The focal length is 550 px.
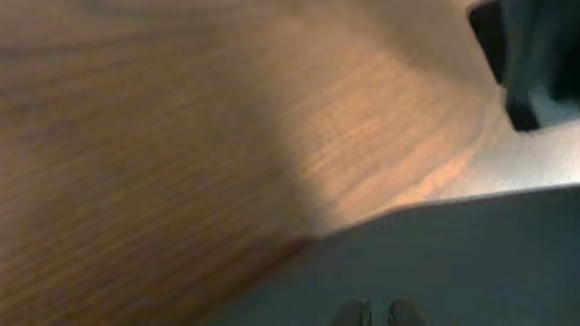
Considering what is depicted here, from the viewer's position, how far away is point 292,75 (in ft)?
1.38

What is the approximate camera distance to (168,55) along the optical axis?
1.212ft

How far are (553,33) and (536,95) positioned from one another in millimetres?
31

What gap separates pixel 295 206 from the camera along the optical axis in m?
0.39

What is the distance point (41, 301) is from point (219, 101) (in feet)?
0.52

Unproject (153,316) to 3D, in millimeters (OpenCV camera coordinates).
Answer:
(-72, 83, 318)

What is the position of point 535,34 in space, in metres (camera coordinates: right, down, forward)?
(0.100, -0.052, 0.210)

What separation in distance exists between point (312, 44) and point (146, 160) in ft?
0.56

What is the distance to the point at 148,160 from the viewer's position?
0.34 meters

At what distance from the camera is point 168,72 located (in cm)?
36.6

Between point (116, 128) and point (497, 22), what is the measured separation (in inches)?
8.74

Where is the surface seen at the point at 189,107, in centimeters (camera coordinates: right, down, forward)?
(-6.3, -3.6, 36.6)

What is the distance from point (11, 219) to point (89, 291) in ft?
0.17

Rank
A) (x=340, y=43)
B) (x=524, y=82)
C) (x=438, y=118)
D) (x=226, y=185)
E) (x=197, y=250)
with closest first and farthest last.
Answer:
(x=524, y=82) → (x=197, y=250) → (x=226, y=185) → (x=340, y=43) → (x=438, y=118)

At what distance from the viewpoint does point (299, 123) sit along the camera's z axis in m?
0.41

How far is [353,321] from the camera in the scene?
0.08 metres

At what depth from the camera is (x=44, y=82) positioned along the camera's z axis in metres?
0.32

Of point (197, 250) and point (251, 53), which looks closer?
point (197, 250)

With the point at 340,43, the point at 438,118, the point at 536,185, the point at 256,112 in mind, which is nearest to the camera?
the point at 256,112

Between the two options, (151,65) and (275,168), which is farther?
(275,168)

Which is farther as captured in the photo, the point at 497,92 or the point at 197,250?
the point at 497,92

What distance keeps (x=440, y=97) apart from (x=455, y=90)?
28 mm

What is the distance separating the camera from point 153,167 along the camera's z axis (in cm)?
34.2
